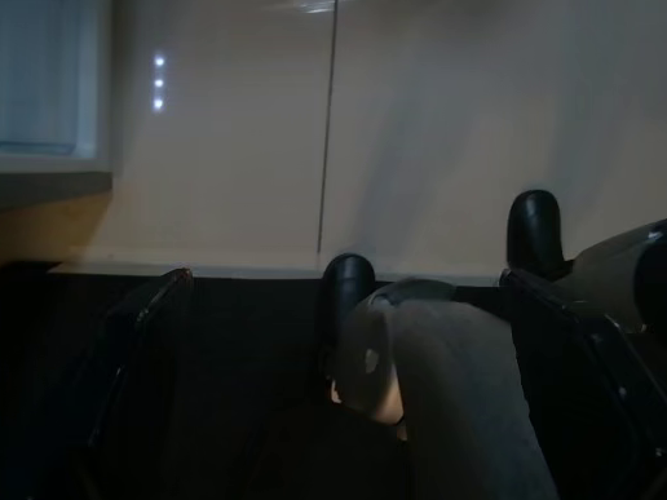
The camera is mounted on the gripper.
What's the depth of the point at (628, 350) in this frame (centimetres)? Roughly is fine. 8 cm.
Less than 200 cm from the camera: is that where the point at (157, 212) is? Yes.
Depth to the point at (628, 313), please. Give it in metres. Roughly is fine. 0.37 m.
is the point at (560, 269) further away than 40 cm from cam Yes.
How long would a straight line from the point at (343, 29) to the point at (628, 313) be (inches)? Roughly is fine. 17 in.
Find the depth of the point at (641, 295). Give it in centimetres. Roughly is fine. 36 cm.
